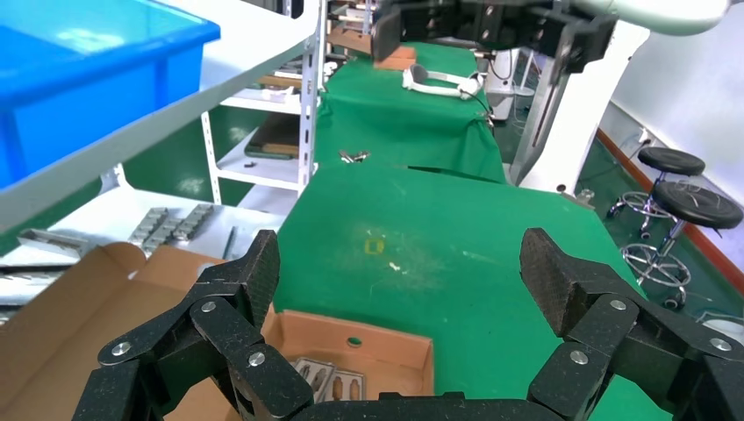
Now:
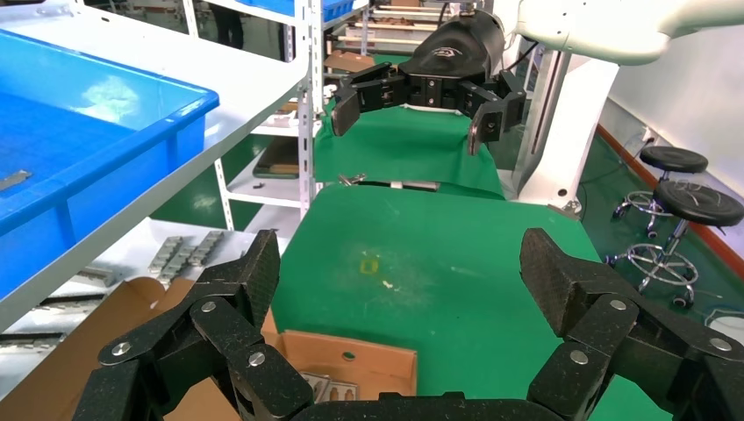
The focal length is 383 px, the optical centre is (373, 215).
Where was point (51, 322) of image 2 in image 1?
[14, 294]
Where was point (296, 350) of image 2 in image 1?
[296, 333]
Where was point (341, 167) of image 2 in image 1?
[340, 148]
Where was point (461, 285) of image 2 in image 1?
[473, 271]
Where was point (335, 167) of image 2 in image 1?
[334, 147]
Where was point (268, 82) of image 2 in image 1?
[272, 35]
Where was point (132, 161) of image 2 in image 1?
[111, 83]
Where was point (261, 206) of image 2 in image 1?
[252, 186]
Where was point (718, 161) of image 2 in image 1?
[714, 165]
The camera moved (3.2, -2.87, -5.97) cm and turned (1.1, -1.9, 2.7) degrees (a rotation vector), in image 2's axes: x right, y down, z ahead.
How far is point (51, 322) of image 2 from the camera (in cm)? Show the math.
Same point in image 1: (14, 294)
Lens distortion: small
With the camera's turn undone = (14, 294) rotated by (-1.1, 1.9, -2.7) degrees = (40, 315)
Shift in x = 40 - 51 = -11 px
Pixels from centre = 40 - 373 = -333 px
Depth = (focal length * move right - pixels from centre * move ahead) / shift = (383 * 3.2 - (-333) * (-5.97)) / (-11) = (1225.6 - 1988.01) / (-11) = -762.41 / (-11) = 69.3 cm
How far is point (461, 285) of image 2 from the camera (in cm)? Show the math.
Same point in image 1: (473, 271)
Lens distortion: small
With the camera's turn undone = (473, 271) rotated by (-1.1, 1.9, -2.7) degrees = (490, 274)
Shift in x = 490 - 461 = 29 px
Pixels from centre = 490 - 373 = 117 px
Depth = (focal length * move right - pixels from centre * move ahead) / shift = (383 * 3.2 - 117 * (-5.97)) / 29 = (1225.6 - (-698.49)) / 29 = 1924.09 / 29 = 66.3 cm
